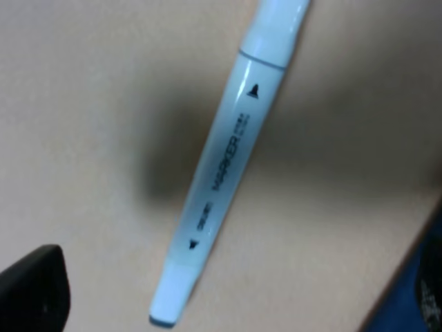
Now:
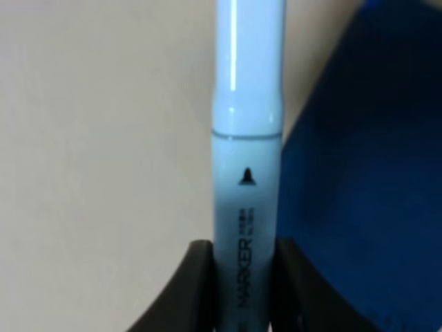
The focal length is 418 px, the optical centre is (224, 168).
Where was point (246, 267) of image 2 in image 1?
moved
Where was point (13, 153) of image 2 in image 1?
out of view
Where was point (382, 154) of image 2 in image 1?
out of view
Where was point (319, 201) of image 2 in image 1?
out of view
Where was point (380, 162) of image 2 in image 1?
out of view
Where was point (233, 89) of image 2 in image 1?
moved
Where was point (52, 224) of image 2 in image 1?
out of view
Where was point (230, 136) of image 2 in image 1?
moved
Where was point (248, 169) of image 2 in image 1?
moved
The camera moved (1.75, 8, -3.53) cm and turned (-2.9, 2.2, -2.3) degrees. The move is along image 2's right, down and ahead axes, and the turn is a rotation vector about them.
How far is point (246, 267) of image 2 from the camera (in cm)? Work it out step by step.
Same point in image 1: it moved, so can't triangulate
Estimated depth ≈ 10.0 cm
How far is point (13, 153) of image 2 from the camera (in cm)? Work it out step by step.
Same point in image 1: out of view, so can't triangulate
Estimated depth ≈ 22.6 cm
